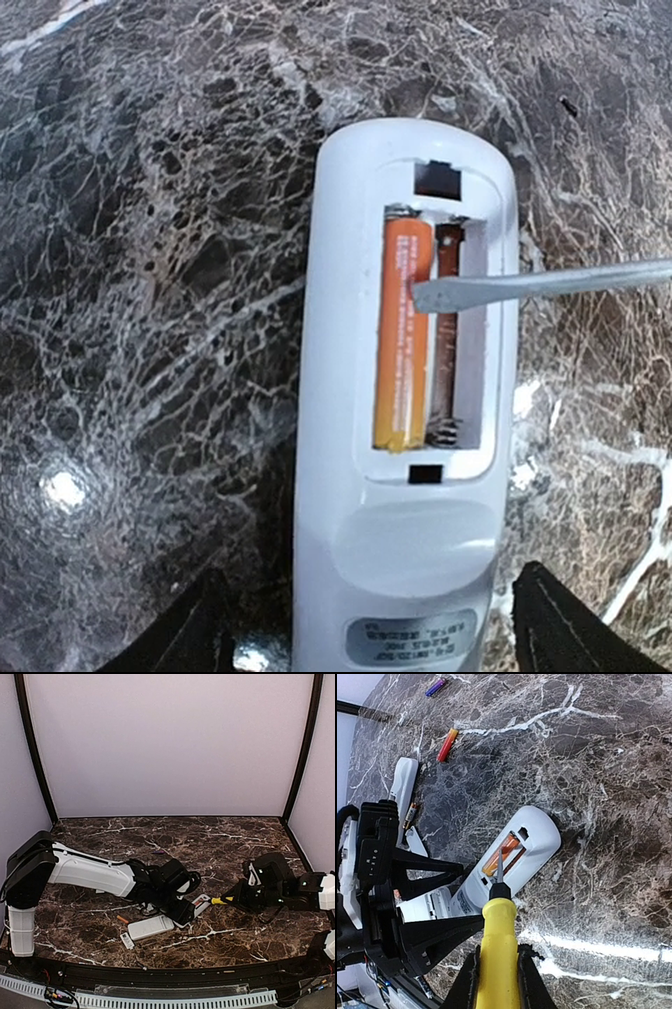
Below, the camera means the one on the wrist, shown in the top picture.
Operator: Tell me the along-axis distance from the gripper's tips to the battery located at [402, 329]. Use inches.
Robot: 0.7
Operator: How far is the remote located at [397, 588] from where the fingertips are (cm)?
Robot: 1.2
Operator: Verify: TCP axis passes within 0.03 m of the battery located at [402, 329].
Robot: no
